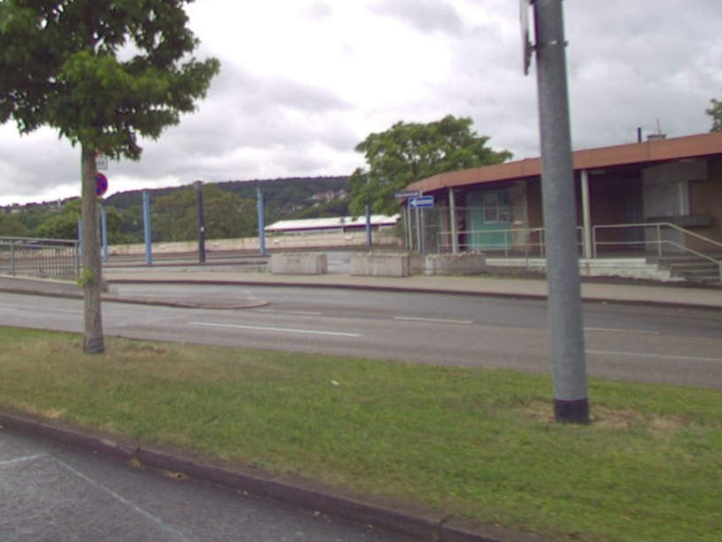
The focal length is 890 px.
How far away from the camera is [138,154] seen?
8975 mm

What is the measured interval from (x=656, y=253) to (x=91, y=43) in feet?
77.9

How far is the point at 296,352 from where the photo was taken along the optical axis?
1180cm

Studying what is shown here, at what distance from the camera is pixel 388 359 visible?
11352mm

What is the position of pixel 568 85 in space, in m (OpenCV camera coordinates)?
(1.40, -1.24, 6.25)

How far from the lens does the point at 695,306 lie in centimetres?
1986

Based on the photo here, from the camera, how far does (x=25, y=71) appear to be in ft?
28.0

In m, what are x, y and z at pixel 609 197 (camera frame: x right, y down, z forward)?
(8.58, -2.57, 32.61)

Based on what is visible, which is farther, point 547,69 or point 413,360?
point 413,360

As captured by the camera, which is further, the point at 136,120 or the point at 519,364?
the point at 519,364

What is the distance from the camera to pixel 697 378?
10604 millimetres

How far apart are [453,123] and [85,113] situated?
5434 cm

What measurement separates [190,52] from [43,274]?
14453 millimetres

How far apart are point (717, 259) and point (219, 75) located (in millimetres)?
18607

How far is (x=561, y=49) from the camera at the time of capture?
6.25 meters

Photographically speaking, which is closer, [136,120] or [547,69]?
[547,69]

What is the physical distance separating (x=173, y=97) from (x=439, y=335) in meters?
6.81

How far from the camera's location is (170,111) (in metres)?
8.15

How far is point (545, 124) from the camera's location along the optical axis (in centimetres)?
633

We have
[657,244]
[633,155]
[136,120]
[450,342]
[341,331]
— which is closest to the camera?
[136,120]

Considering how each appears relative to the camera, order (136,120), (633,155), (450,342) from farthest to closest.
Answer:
(633,155), (450,342), (136,120)

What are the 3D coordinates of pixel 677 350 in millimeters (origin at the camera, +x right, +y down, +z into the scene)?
(4295, 1043, 13107)

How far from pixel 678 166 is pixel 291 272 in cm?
1150
